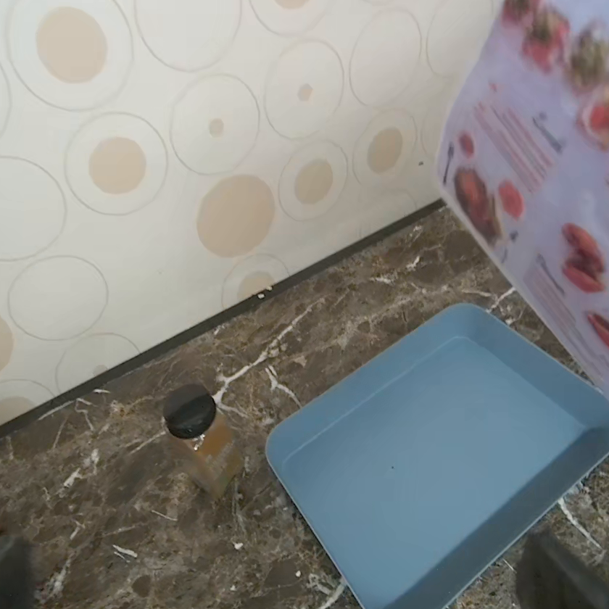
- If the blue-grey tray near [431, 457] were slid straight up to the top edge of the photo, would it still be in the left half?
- No
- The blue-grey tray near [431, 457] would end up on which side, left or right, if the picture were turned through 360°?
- Right
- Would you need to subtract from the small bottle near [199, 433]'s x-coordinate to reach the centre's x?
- No
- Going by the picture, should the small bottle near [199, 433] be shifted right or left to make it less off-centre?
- Right
